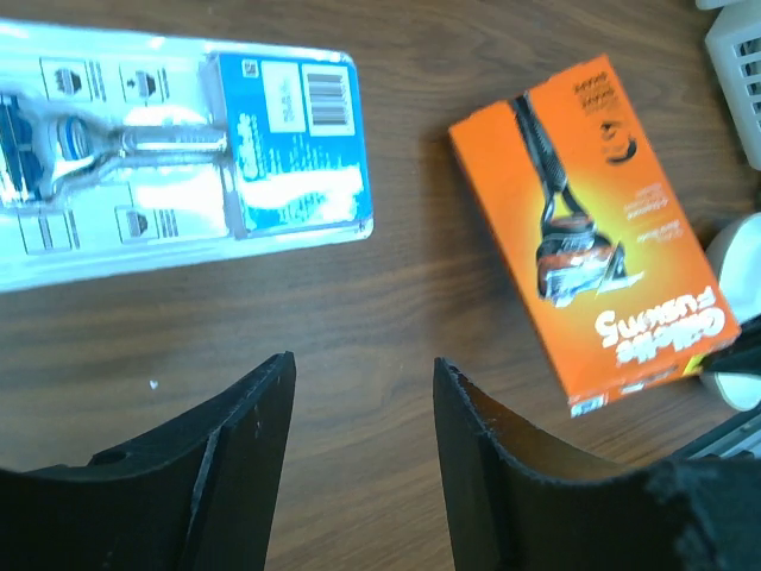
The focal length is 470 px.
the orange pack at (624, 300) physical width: 10.0 cm
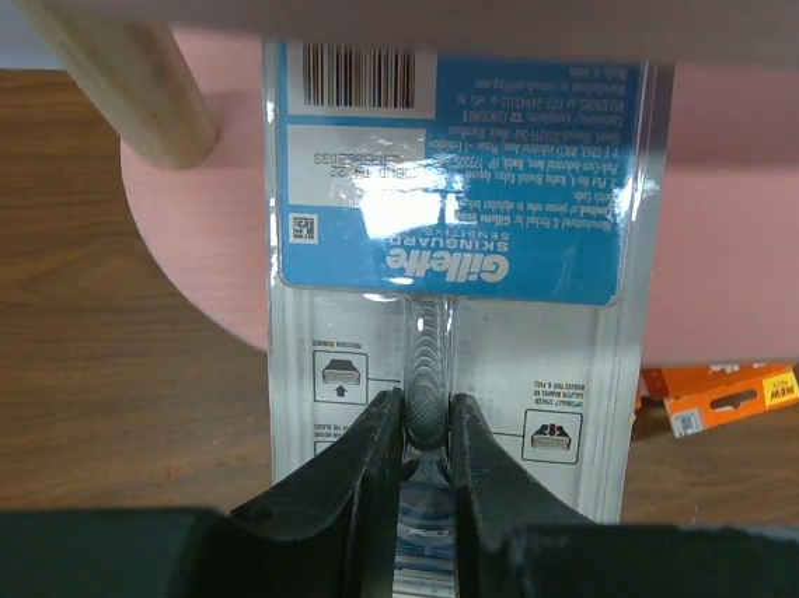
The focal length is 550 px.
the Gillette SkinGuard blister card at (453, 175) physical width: 5.8 cm
